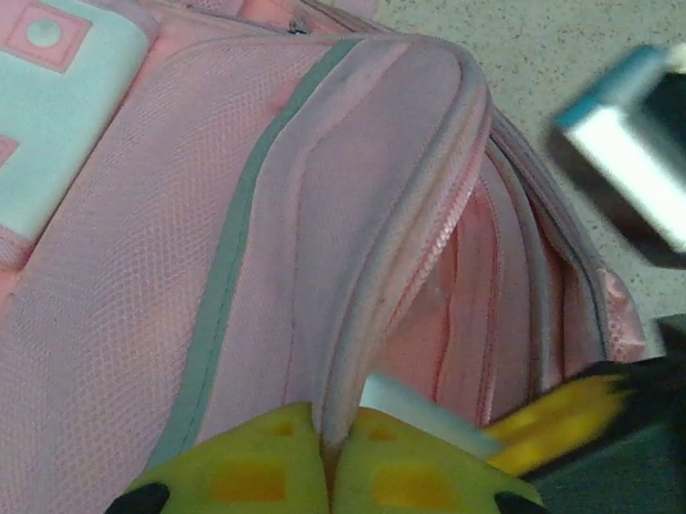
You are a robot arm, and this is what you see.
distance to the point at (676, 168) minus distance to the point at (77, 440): -4.7cm
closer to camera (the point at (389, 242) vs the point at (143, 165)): The point at (389, 242)
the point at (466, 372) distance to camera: 20.5cm
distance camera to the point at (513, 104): 30.8cm
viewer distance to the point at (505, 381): 20.4cm
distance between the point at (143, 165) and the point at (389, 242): 11.9cm
